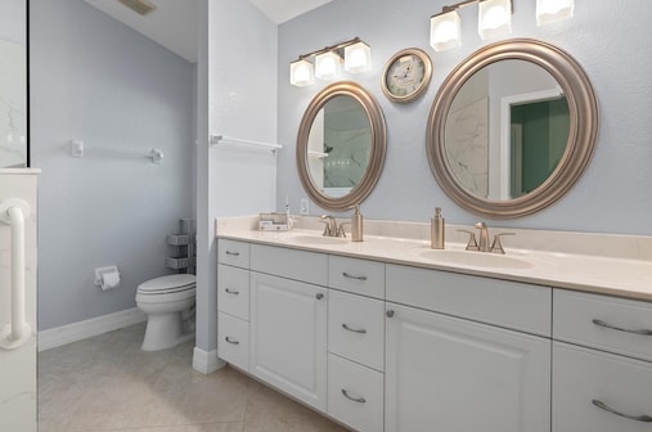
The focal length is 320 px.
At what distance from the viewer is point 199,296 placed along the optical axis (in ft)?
6.83

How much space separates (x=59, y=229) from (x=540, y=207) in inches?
119

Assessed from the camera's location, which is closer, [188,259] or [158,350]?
[158,350]

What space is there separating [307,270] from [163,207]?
200cm

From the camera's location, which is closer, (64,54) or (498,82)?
(498,82)

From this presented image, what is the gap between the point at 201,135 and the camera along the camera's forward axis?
1.98m

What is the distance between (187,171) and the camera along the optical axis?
3077 mm

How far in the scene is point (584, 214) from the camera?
57.1 inches

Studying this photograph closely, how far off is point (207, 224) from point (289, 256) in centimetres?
70

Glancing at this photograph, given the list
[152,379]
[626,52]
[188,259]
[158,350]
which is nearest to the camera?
[626,52]

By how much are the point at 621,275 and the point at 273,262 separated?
4.45 feet

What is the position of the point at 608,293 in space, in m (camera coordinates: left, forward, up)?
(-0.77, 0.94, -0.21)

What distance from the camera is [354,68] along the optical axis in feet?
6.45

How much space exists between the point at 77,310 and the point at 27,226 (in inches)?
71.8

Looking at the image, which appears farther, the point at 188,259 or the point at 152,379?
the point at 188,259

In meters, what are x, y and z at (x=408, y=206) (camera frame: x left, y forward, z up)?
(-0.47, 1.89, 0.06)

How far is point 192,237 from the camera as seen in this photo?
9.86ft

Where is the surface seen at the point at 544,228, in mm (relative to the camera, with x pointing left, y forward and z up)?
(-991, 1534, -47)

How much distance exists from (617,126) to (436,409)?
134 cm

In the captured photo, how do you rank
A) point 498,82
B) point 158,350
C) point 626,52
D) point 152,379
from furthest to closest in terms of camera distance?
point 158,350
point 152,379
point 498,82
point 626,52

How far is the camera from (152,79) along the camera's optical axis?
274cm

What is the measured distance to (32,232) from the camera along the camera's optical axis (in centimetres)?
98

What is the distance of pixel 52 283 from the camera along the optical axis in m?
2.24
